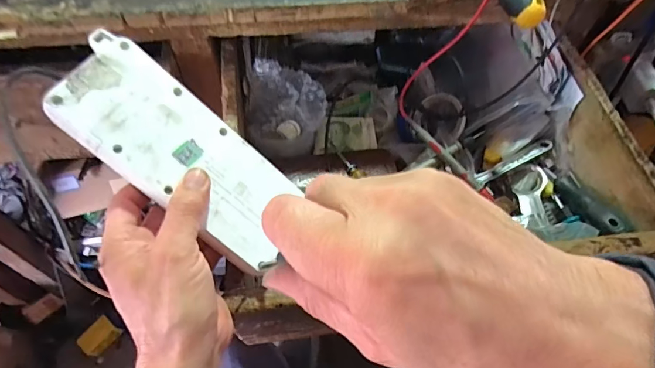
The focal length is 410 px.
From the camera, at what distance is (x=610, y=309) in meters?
0.154

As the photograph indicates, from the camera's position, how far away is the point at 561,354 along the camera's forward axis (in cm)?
14.7

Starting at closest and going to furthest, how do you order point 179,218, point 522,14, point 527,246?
point 527,246 < point 179,218 < point 522,14

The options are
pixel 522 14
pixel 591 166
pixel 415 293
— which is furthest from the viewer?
pixel 591 166

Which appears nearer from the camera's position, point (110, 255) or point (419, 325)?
point (419, 325)

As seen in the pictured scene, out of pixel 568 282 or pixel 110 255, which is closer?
pixel 568 282

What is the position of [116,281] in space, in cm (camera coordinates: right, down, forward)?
(-12.9, 6.0, 25.1)

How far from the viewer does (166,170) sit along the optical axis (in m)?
0.282

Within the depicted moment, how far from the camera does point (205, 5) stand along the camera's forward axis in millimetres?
351

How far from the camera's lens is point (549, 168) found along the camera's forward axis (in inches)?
18.91

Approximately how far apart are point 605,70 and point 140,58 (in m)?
0.533

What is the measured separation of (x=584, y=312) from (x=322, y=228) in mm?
101

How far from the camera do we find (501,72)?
488mm

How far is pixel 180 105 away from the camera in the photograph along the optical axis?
0.959 ft

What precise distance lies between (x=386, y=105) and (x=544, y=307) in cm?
36.5

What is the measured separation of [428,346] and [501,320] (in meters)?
0.027

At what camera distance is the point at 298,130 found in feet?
1.490

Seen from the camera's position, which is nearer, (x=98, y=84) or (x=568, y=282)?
(x=568, y=282)

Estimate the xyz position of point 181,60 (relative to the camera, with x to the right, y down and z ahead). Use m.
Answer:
(-0.161, -0.137, 0.453)

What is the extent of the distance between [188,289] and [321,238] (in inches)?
5.25

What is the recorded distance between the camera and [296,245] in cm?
15.3

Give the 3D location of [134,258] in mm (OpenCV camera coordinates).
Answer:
(-121, 46, 257)

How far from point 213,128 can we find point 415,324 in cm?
21.4
